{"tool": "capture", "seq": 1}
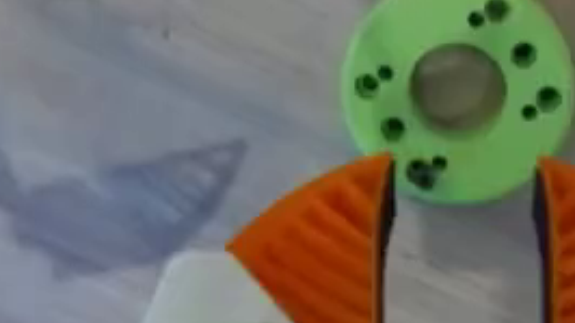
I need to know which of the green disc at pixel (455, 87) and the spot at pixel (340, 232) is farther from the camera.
the green disc at pixel (455, 87)

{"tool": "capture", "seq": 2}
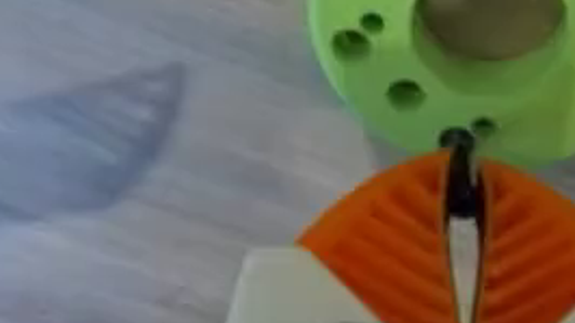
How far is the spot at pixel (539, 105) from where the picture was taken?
~7.6 inches

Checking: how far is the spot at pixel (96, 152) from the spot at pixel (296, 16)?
~3.4 inches

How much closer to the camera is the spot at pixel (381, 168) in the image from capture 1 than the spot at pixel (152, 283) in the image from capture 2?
4.5 inches

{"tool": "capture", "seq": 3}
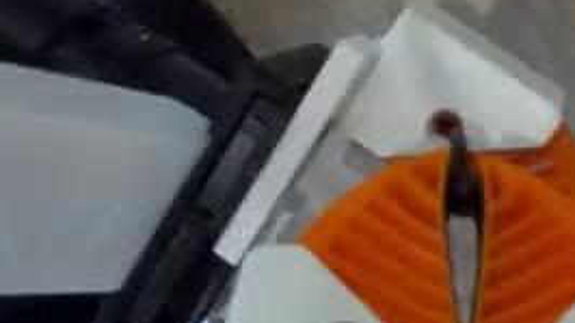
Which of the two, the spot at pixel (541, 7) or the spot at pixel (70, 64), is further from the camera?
the spot at pixel (541, 7)

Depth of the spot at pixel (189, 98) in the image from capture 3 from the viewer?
~9.4 inches

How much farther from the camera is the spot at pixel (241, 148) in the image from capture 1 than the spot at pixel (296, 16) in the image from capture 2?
4.9 inches

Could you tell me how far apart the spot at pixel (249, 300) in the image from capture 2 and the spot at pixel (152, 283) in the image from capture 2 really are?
~5.8 inches

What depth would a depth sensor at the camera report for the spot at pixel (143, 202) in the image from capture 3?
~8.8 inches

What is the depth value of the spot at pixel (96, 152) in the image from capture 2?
~10.5 inches

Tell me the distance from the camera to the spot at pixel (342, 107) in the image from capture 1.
~12.7 inches

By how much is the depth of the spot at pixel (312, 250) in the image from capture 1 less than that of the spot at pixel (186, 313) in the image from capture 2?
5.4 inches

